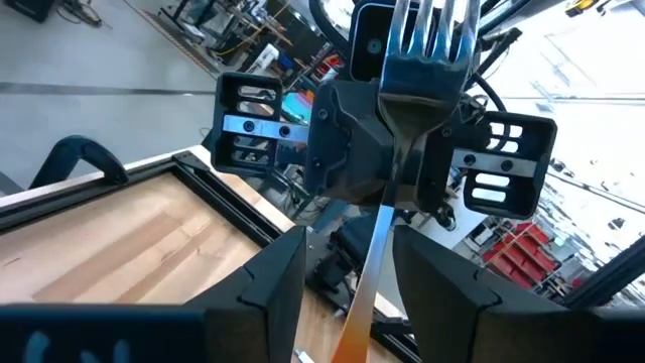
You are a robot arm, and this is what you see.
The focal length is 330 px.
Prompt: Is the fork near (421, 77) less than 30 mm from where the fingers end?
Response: No.

